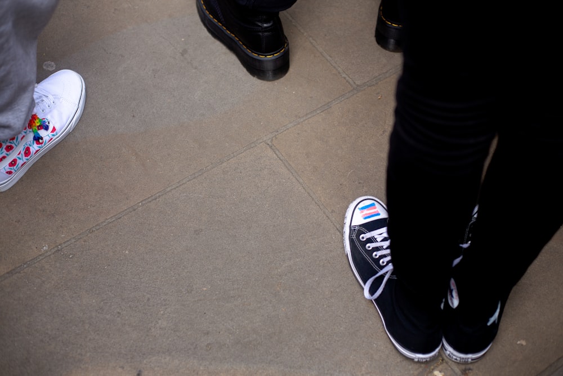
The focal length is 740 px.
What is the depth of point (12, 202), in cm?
119.4
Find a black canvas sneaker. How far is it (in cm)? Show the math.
Pixel: (385, 282)
Edge pixels: (351, 204), (424, 361)
Size in the image = sqrt((424 - 351)**2 + (361 - 204)**2) = 173 px
Real size ~ 25.0 cm
Depth = focal length * real size / size in the image = 740 * 25.0 / 173 = 106.9 cm
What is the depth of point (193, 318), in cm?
107.4
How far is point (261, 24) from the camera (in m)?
1.254
